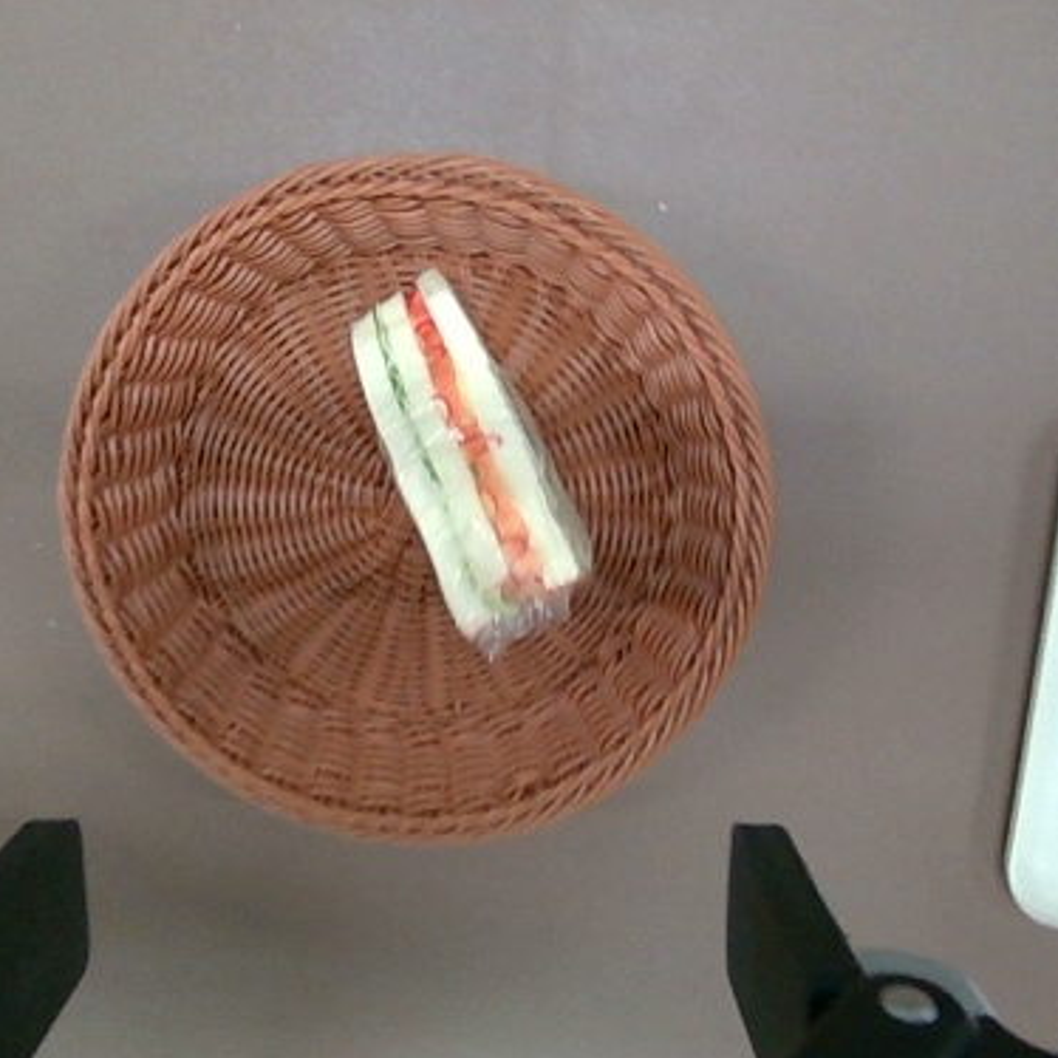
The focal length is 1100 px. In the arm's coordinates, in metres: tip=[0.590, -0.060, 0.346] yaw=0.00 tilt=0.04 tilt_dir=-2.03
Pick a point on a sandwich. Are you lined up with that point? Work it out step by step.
Sandwich: at (471, 465)
Spot straight below the gripper: (471, 503)
Offset right in the picture ≈ 0.000 m
Offset up in the picture ≈ 0.011 m
Picture right, in the arm's axes = (cos(yaw), sin(yaw)) = (cos(0.00), sin(0.00)) = (1.000, 0.000)
Picture up, in the arm's axes = (-sin(yaw), cos(yaw)) = (0.000, 1.000)
Move = offset right · picture right + offset up · picture up = 0.000 · (1.000, 0.000) + 0.011 · (0.000, 1.000) = (0.000, 0.011) m
Goal = tip + move = (0.590, -0.060) + (0.000, 0.011) = (0.590, -0.049) m
Distance to move = √(0.000² + 0.011²) = 0.011 m
Lined up (within 0.02 m)? 0.011 < 0.02, so yes
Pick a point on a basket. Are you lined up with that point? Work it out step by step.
Basket: at (207, 536)
Spot straight below the gripper: (471, 503)
Offset right in the picture ≈ -0.124 m
Offset up in the picture ≈ -0.038 m
Picture right, in the arm's axes = (cos(yaw), sin(yaw)) = (cos(0.00), sin(0.00)) = (1.000, 0.000)
Picture up, in the arm's axes = (-sin(yaw), cos(yaw)) = (0.000, 1.000)
Move = offset right · picture right + offset up · picture up = -0.124 · (1.000, 0.000) + (-0.038) · (0.000, 1.000) = (-0.124, -0.038) m
Goal = tip + move = (0.590, -0.060) + (-0.124, -0.038) = (0.466, -0.098) m
Distance to move = √((-0.124)² + (-0.038)²) = 0.130 m
Lined up (within 0.02 m)? 0.130 ≥ 0.02, so no
